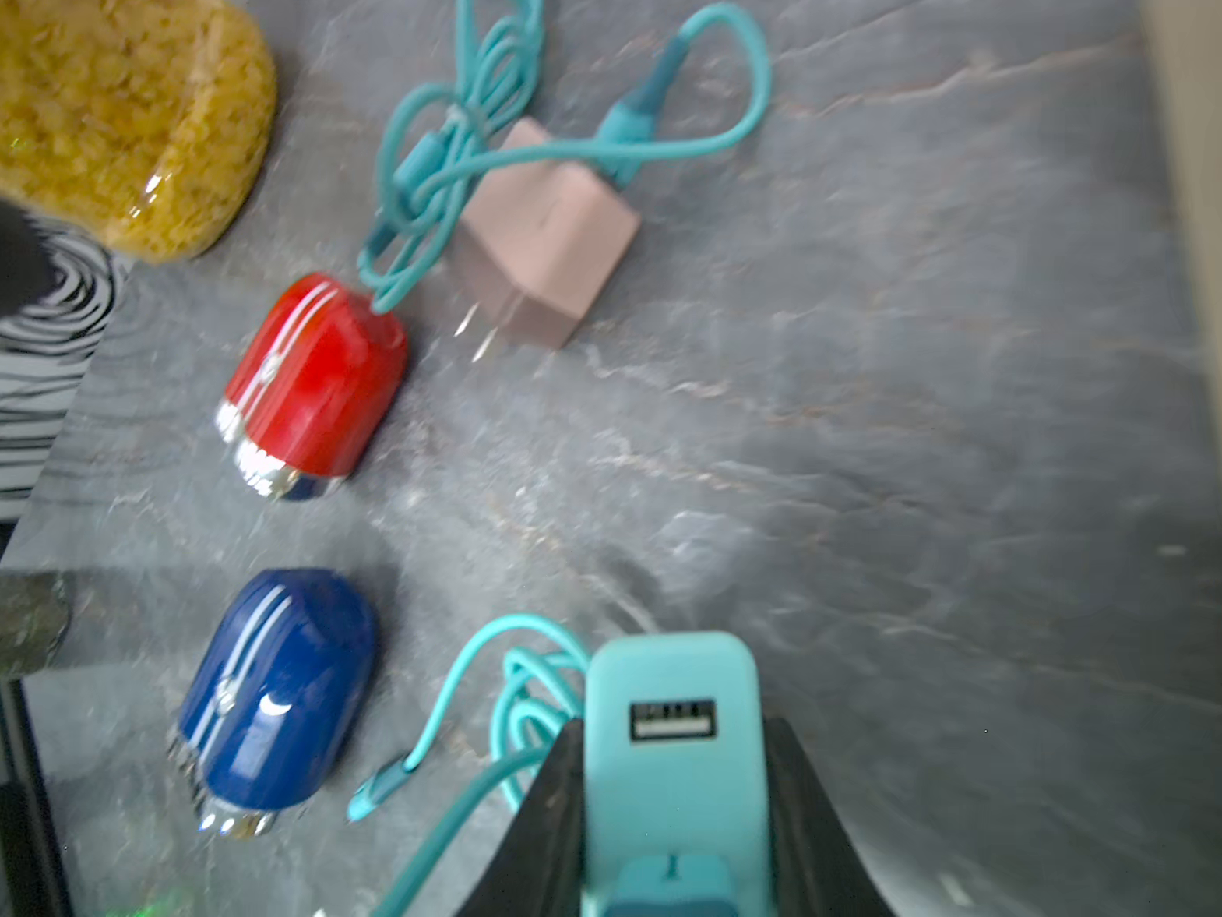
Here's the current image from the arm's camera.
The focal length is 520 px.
To make 'the blue shaver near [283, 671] is ___ the camera than the teal charger block near [673, 724]' true, which would you put in the blank, closer to or farther from?
Answer:
Farther from
Along the camera's left-right direction, which way would the blue shaver have to move to get closer to the teal charger block near [673, 724]: right or left?
Answer:
Right
Suppose the picture is reflected across a vertical line. Would the teal charger block near [673, 724] then sit to the left or right of the blue shaver?
Answer:
Left
Suppose the blue shaver and the teal charger block near [673, 724] were aligned directly in front of the lens, one behind the other. Which would be hidden, the blue shaver or the teal charger block near [673, 724]?
Answer:
The blue shaver
